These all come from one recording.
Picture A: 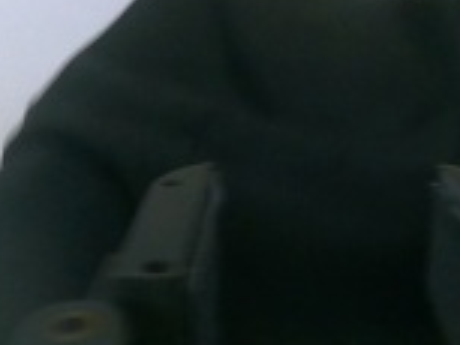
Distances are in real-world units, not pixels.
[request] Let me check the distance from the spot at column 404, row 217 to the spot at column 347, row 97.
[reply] 5.3 centimeters
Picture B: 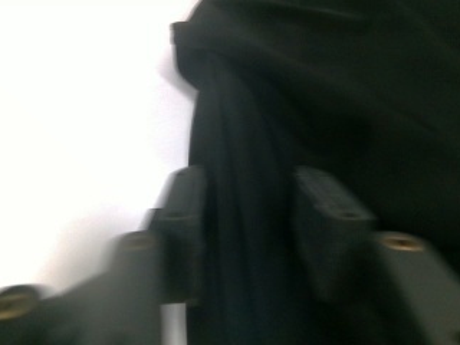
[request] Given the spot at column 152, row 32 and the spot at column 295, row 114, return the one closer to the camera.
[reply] the spot at column 295, row 114
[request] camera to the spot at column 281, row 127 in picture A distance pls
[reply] 23.3 centimeters
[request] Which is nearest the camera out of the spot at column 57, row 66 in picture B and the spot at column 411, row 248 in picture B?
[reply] the spot at column 411, row 248 in picture B
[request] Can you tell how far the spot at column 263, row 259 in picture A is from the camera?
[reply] 21.0 centimeters
